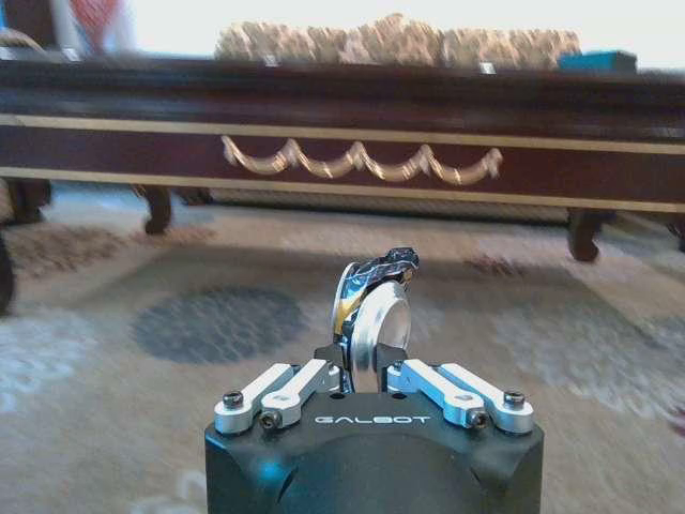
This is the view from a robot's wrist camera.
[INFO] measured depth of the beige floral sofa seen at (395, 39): 230 cm.
